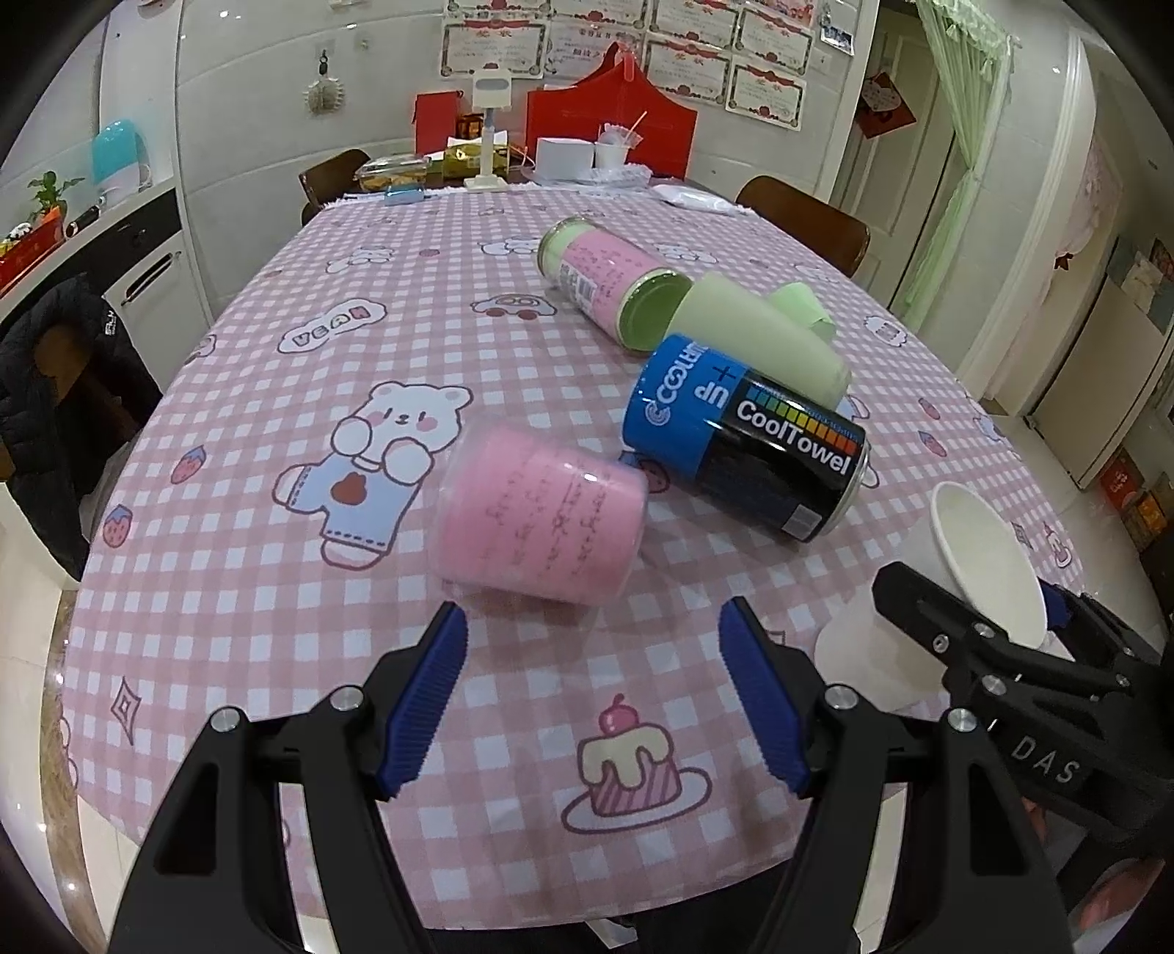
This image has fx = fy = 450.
Is the pale green cup at (764, 346) the wrong answer to 'which is more to the left in this image, the pale green cup at (764, 346) or the pink cup at (540, 525)?'
A: no B: yes
Answer: B: yes
If you faced the camera, which of your ears, right or left, would be farther from the pale green cup at (764, 346)?
A: right B: left
Answer: A: right
For an observer way out past the pale green cup at (764, 346) and the pink cup at (540, 525), facing the camera, which would be the foreground object, the pale green cup at (764, 346) or the pink cup at (540, 525)?
A: the pale green cup B: the pink cup
Answer: A: the pale green cup
